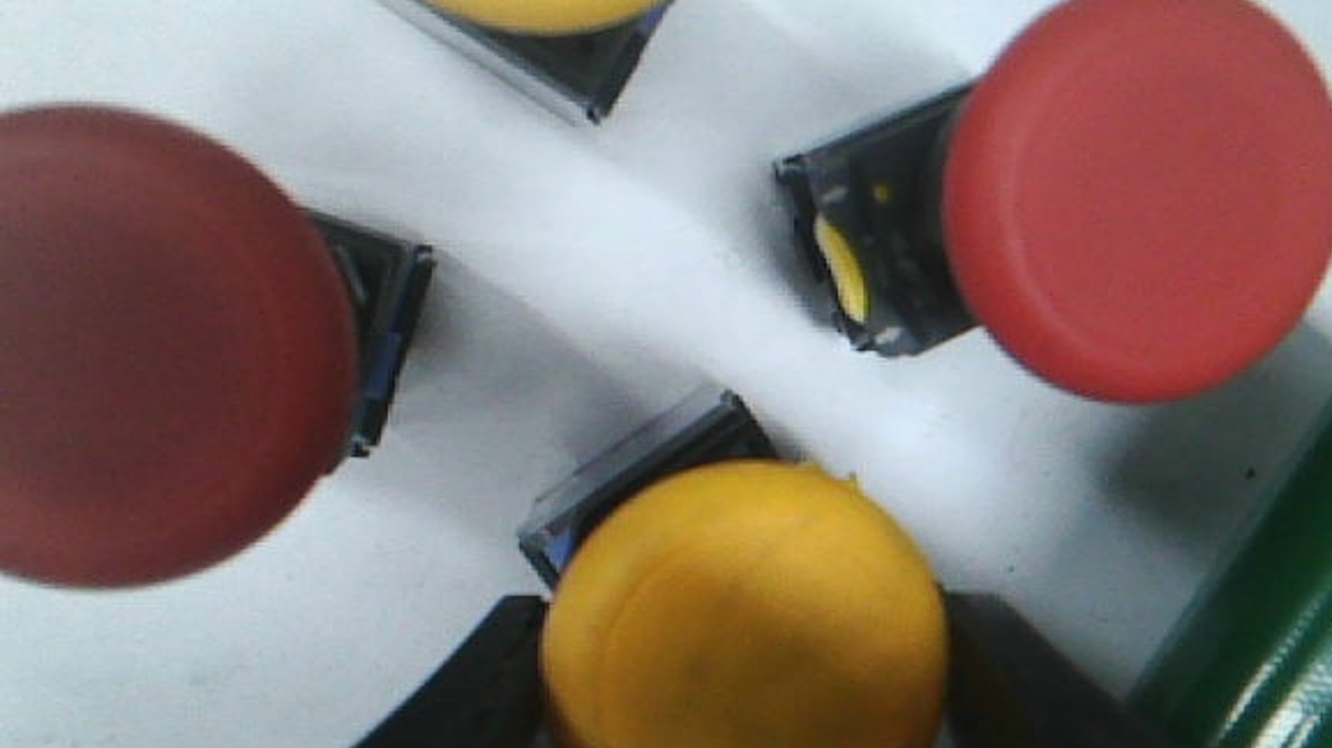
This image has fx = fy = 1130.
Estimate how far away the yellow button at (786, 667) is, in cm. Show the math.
True span ≈ 3.8 cm
Edges: (543, 667), (945, 667)
Span in the image = 945 - 543 = 402 px
Depth = focal length · true span / span in the image = 1130 · 3.8 / 402 = 10.7 cm
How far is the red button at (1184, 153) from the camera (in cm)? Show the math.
True span ≈ 3.8 cm
Edges: (998, 340), (1297, 41)
Span in the image = √((1297 - 998)² + (340 - 41)²) = 423 px
Depth = focal length · true span / span in the image = 1130 · 3.8 / 423 = 10.2 cm
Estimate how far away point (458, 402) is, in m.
0.167
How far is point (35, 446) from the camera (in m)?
0.087
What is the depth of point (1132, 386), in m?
0.106
